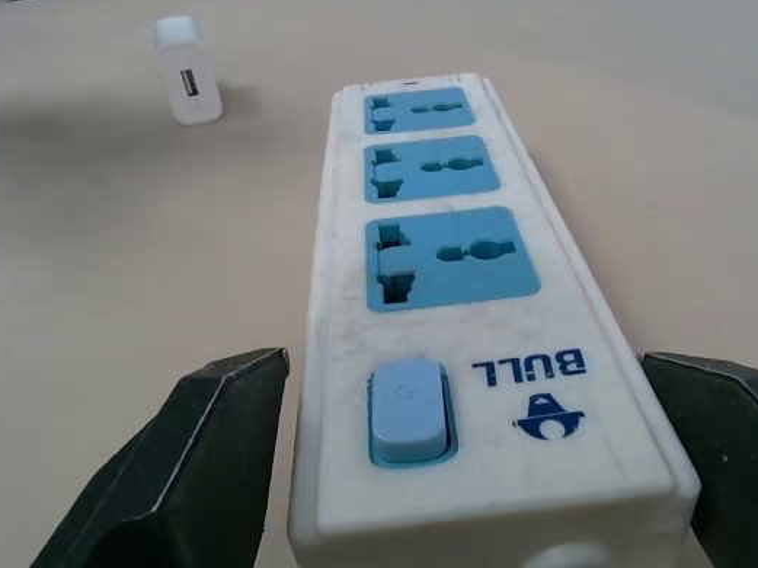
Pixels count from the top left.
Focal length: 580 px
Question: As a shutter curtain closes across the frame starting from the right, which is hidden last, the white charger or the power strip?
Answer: The white charger

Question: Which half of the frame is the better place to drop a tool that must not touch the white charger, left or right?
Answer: Right

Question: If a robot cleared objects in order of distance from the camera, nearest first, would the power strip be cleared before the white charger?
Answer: Yes

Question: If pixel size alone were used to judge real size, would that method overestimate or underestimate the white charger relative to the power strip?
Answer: Underestimate

